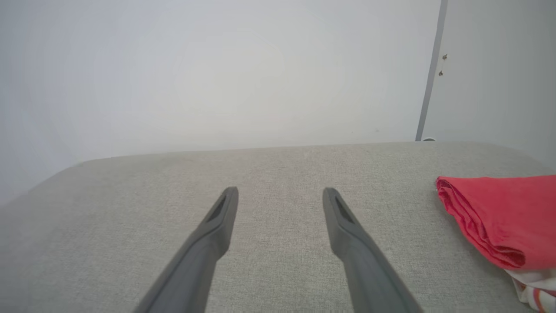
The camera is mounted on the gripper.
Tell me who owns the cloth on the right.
Can't tell from the photo.
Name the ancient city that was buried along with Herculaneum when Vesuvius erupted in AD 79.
Pompeii
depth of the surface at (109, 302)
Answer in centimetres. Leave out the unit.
21.1
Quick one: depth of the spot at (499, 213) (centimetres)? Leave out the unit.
19.9
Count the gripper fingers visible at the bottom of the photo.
Two
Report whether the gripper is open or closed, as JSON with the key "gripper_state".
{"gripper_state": "open"}
